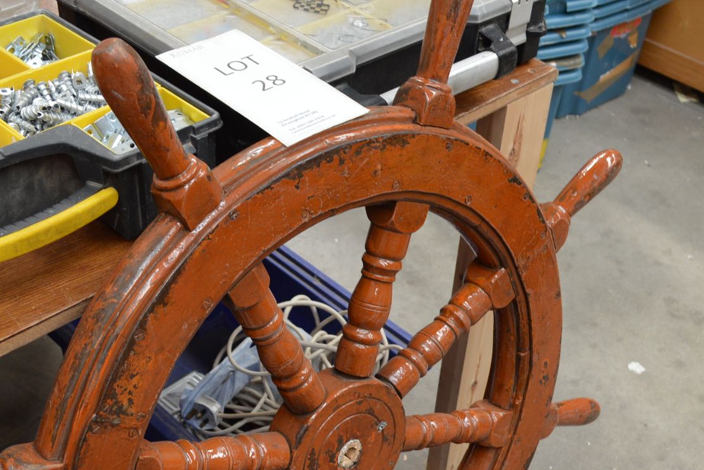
Straight-line distance, the silver screw pile located at (46,102) to point (235,188): 0.41 m.
The distance between the lens and the lot number tag located at (263,87) is 1.56 m.
Looking at the silver screw pile located at (46,102) and point (235,188), what sits nearer the lens is point (235,188).
The range from the camera to point (282,191) is 1.45 m.
The camera depth at point (215,74) is 1.59 m.
The range from the camera to point (175,243) is 1.41 m.
